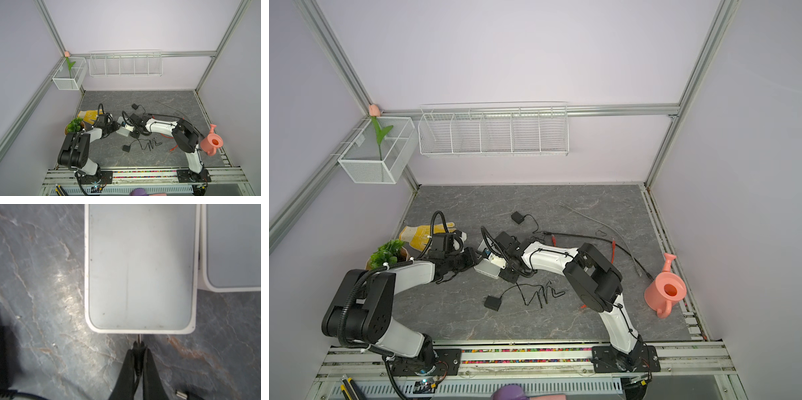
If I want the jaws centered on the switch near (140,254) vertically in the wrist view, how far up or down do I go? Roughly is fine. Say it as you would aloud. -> Seven centimetres up
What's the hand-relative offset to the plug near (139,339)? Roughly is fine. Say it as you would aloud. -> Zero centimetres to the right, one centimetre up, one centimetre forward
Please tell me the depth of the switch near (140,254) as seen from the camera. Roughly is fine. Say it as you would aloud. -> Eight centimetres
